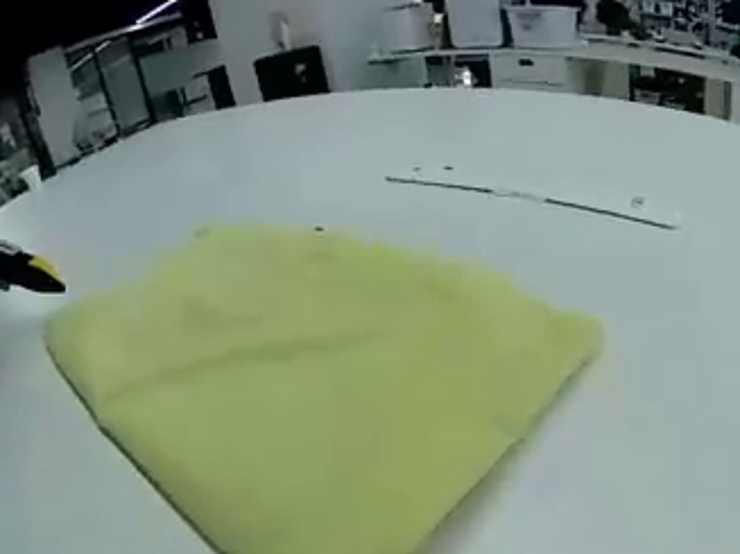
Prompt: Please tell me whether point <544, 365> or point <655, 98> is farther from the camera.
Response: Point <655, 98>.

Prompt: What's the z-distance of point <284, 1> from the camera? [feet]
Response: Around 8.3 feet.

Prompt: I need to know which of point <250, 35> and point <381, 503> is farther from the camera.
Response: Point <250, 35>.

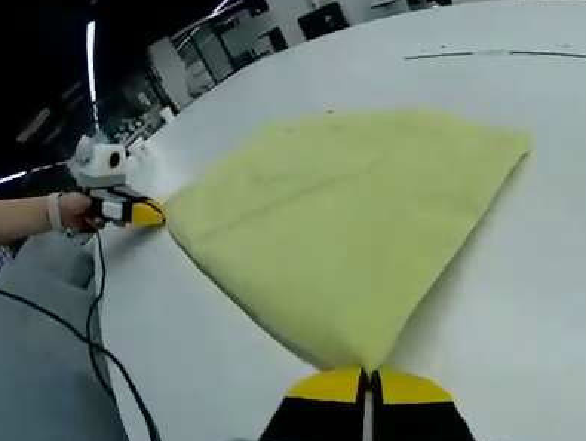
Prompt: Please tell me whether point <429, 37> or point <340, 33> is farther from the camera.
Response: Point <340, 33>.

Prompt: What's the z-distance of point <469, 156> from the camera? [feet]
Response: Around 0.6 feet.

Prompt: I need to know which of point <226, 8> and point <209, 428> is farther from the camera.
Response: Point <226, 8>.

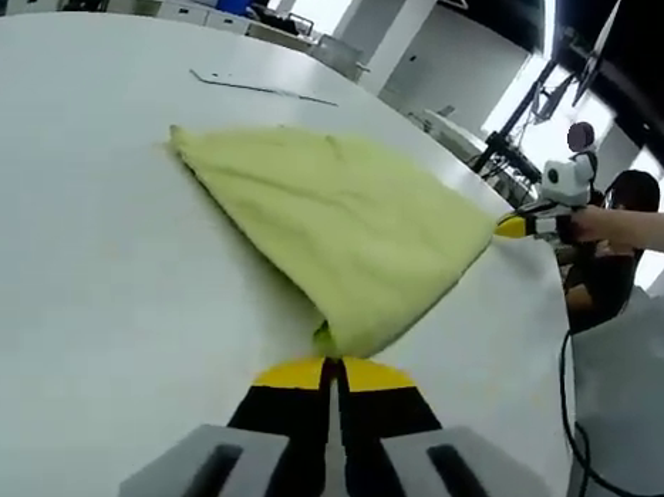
Prompt: Please tell me whether point <565, 225> or point <525, 368> is farther from the camera.
Response: Point <565, 225>.

Prompt: What's the z-distance of point <543, 48> from the camera? [feet]
Response: Around 9.2 feet.

Prompt: I need to know which of point <262, 303> and point <336, 127> is farther from the camera.
Response: Point <336, 127>.

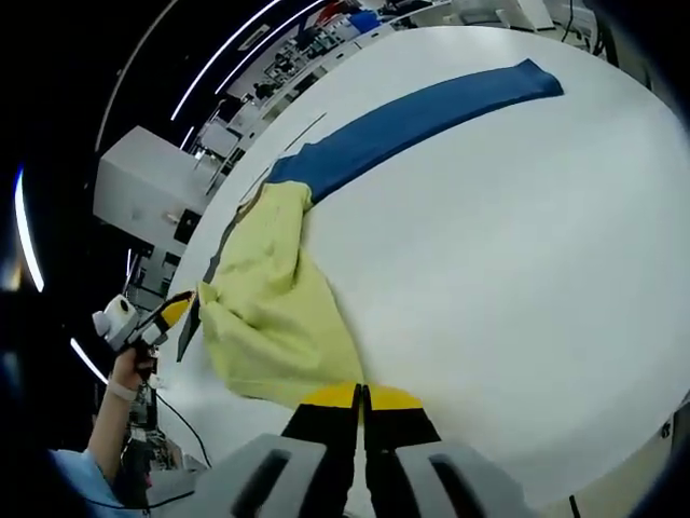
Prompt: Please tell me whether point <189, 235> or point <459, 262> is farther from the camera.
Response: Point <189, 235>.

Prompt: What's the z-distance of point <384, 298> from the camera? [feet]
Response: Around 0.5 feet.

Prompt: I need to know which of point <184, 222> and point <475, 116> is farther from the camera.
Response: Point <184, 222>.

